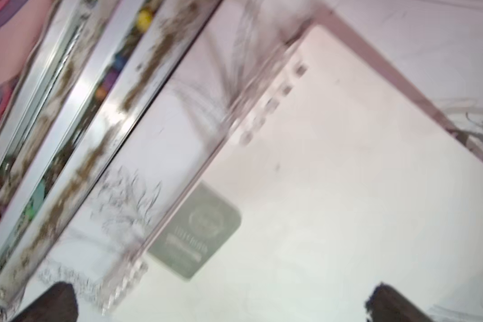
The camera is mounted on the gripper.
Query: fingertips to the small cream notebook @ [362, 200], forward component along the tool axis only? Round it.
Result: Around 6 centimetres
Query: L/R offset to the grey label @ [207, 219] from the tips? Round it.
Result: Left 1 centimetre
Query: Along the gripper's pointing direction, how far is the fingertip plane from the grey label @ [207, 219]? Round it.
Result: Around 6 centimetres
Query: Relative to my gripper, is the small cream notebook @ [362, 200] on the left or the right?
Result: Right
